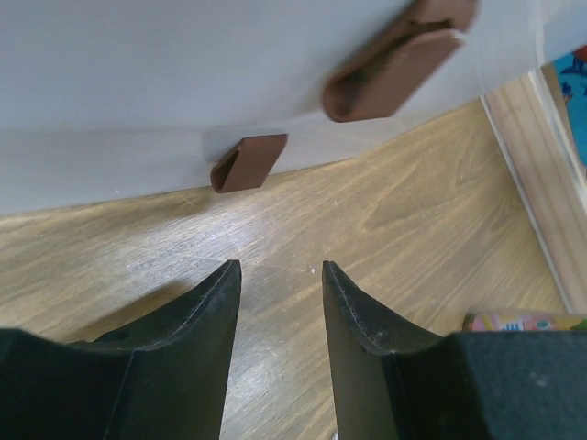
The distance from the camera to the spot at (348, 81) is 8.8 cm.
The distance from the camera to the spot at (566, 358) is 3.3 cm.
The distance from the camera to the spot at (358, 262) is 23.6 cm.
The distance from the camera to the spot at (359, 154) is 25.2 cm.
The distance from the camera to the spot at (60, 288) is 13.9 cm.
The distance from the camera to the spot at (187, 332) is 7.7 cm.
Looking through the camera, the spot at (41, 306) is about 13.5 cm away.
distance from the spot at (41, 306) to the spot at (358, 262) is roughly 17.0 cm
